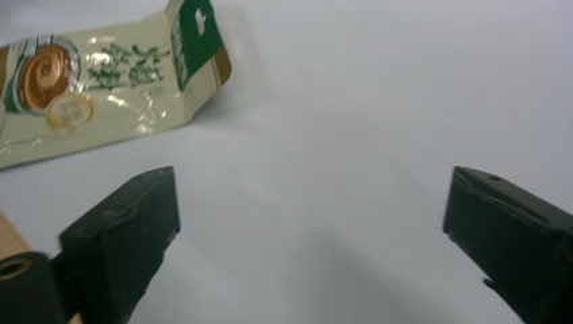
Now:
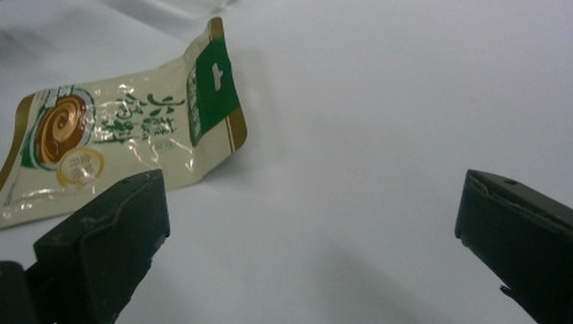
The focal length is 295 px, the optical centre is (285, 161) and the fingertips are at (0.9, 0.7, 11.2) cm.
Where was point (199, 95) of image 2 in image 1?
[184, 41]
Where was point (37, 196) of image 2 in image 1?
[26, 140]
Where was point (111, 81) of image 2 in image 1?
[93, 31]
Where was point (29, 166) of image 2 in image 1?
[14, 112]
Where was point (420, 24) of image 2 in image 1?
out of view
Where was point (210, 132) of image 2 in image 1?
[196, 73]
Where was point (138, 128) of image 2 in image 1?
[125, 77]
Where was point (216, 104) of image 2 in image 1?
[201, 47]
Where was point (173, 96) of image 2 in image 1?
[158, 47]
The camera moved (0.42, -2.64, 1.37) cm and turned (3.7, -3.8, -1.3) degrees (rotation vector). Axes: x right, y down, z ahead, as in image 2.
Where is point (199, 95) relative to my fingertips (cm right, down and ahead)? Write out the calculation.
Match in image 1: (184, 41)
Lens distortion: small
With the camera's turn undone = (184, 41) rotated by (-3.7, 3.8, 1.3) degrees = (210, 63)
Disparity in y = 63 - 95 = -32 px
Pixels from centre = 63 - 161 = -98 px
Depth = (focal length * move down - pixels from centre * move ahead) / disparity = (295 * (-2.64) - (-98) * 1.37) / (-32) = (-778.8 - (-134.26)) / (-32) = -644.54 / (-32) = 20.1 cm
Right of the camera = (x - centre x) * depth / focal length = (199 - 285) * 20.1 / 295 = -5.9 cm
Down from the camera = (y - centre y) * depth / focal length = (95 - 161) * 20.1 / 295 = -4.5 cm
From the fingertips = (right, down, depth) - fingertips = (-5.9, -4.5, 20.1) - (0.9, 0.7, 11.2) = (-6.8, -5.2, 8.9) cm
Between the fingers? no
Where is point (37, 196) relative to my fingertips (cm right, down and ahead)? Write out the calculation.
Match in image 1: (26, 140)
Lens distortion: small
With the camera's turn undone = (26, 140) rotated by (-3.7, 3.8, 1.3) degrees = (60, 154)
Disparity in y = 154 - 196 = -42 px
Pixels from centre = 154 - 161 = -7 px
Depth = (focal length * move down - pixels from centre * move ahead) / disparity = (295 * (-2.64) - (-7) * 1.37) / (-42) = (-778.8 - (-9.59)) / (-42) = -769.21 / (-42) = 18.3 cm
Right of the camera ≈ -15.6 cm
Down from the camera ≈ 2.2 cm
From the fingertips = (right, down, depth) - fingertips = (-15.6, 2.2, 18.3) - (0.9, 0.7, 11.2) = (-16.5, 1.5, 7.1) cm
Between the fingers? no
